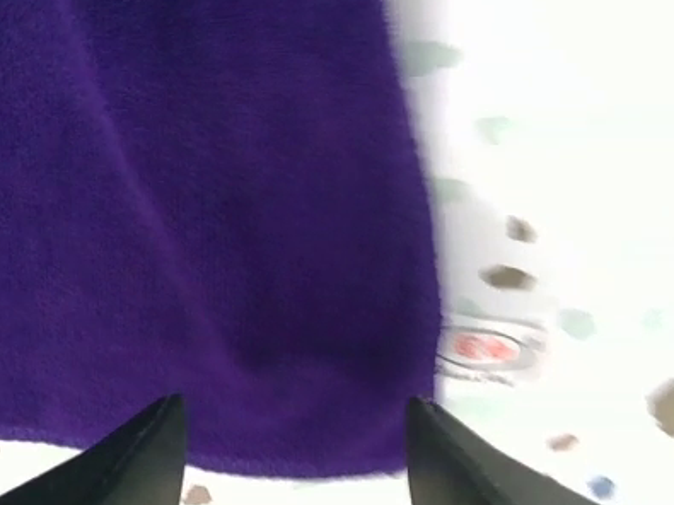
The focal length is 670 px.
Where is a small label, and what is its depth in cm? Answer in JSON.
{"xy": [497, 352], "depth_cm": 17.0}
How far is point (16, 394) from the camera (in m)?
0.19
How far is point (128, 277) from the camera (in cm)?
16.8
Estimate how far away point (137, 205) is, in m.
0.16
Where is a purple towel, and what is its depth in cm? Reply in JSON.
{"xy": [84, 168], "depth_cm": 15.4}
